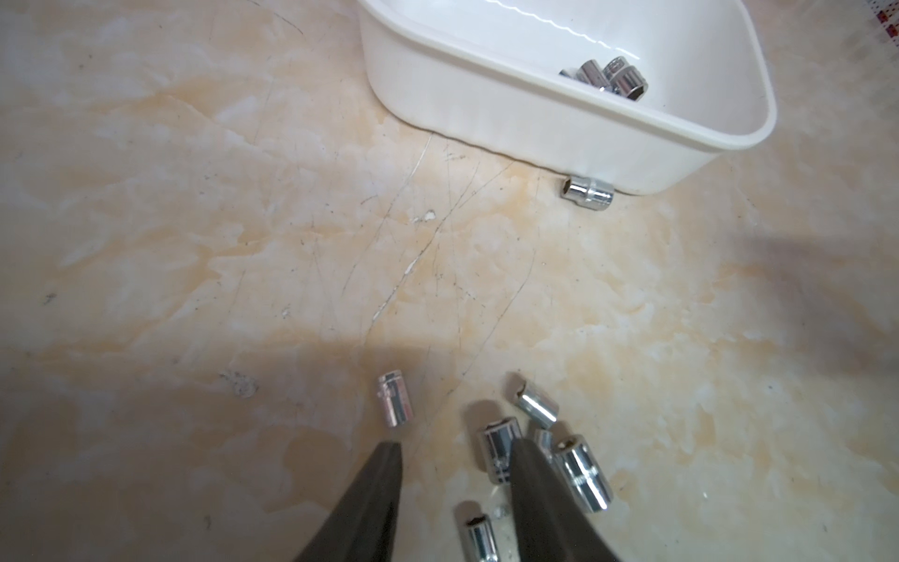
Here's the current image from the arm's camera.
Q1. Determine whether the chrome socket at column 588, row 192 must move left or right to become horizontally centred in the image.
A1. Left.

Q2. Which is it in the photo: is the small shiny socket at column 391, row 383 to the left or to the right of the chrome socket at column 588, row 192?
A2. Left.

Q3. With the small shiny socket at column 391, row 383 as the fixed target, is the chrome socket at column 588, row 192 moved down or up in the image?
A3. Down.

